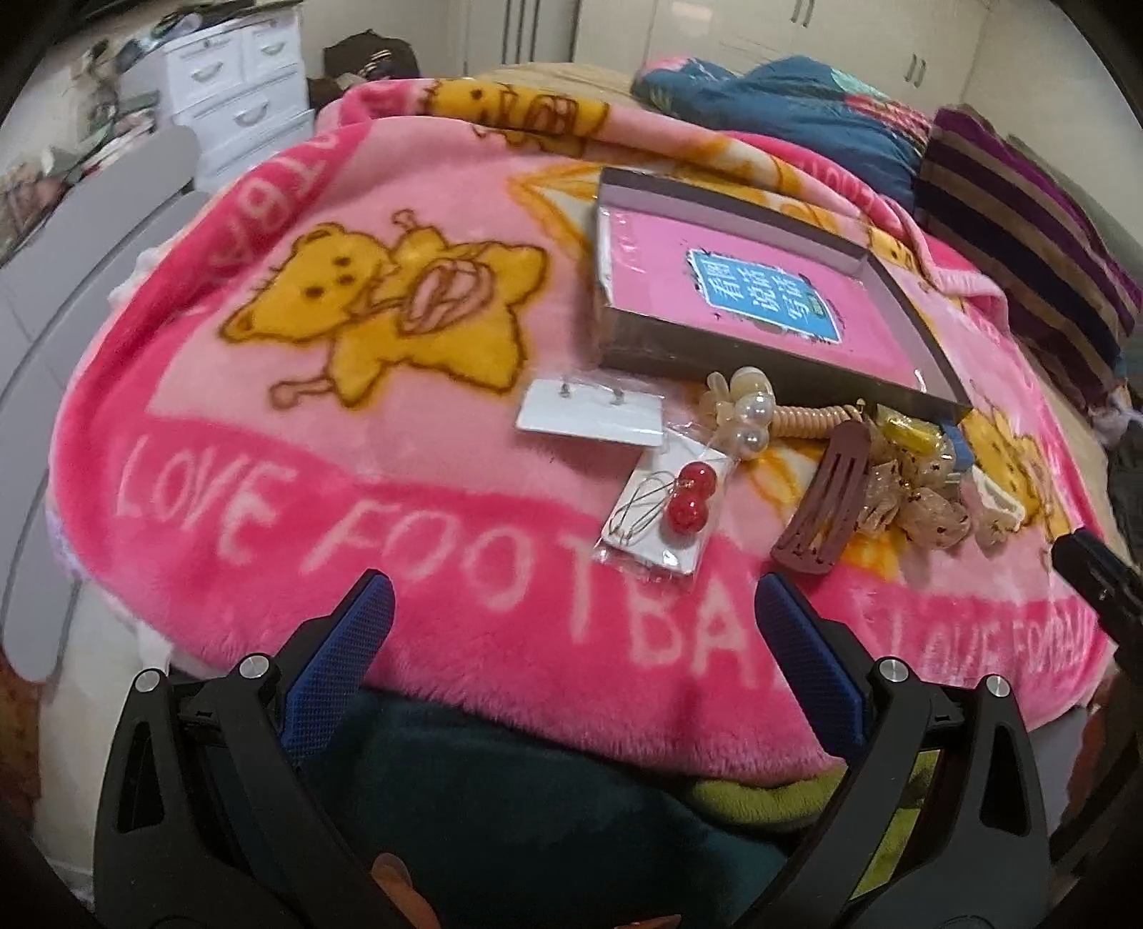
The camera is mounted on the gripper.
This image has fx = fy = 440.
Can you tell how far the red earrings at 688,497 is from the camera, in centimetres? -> 17.3 cm
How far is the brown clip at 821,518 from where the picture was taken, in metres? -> 0.191 m
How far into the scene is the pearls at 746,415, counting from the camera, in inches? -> 7.7 in
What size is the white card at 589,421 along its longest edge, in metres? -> 0.066 m
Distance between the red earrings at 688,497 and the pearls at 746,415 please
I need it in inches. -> 2.1 in
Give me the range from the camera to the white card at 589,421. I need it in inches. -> 7.8 in
